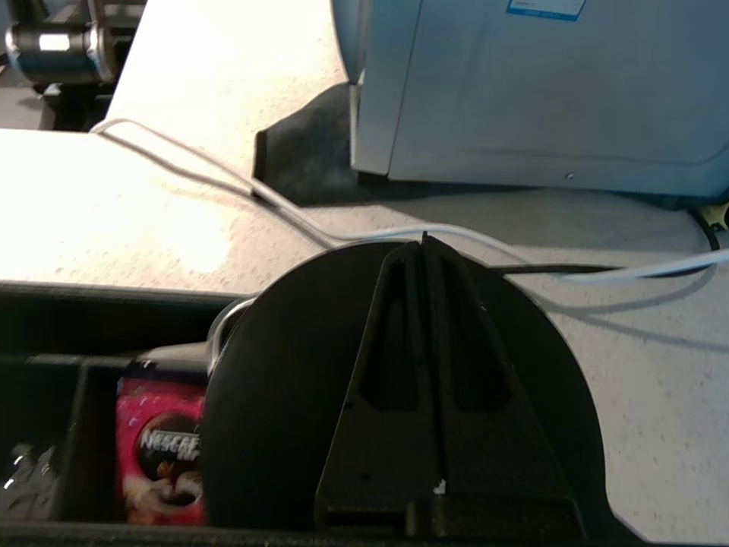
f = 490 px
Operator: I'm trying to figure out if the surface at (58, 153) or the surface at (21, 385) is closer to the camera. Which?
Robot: the surface at (21, 385)
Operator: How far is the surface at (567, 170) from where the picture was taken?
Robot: 397 mm
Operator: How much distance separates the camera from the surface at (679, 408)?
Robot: 352 mm
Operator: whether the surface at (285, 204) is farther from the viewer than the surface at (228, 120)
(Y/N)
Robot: N
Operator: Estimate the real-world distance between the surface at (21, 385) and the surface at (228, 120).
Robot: 289 mm
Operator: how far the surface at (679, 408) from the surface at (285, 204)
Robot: 337 mm
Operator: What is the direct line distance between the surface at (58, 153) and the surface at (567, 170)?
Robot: 431 mm
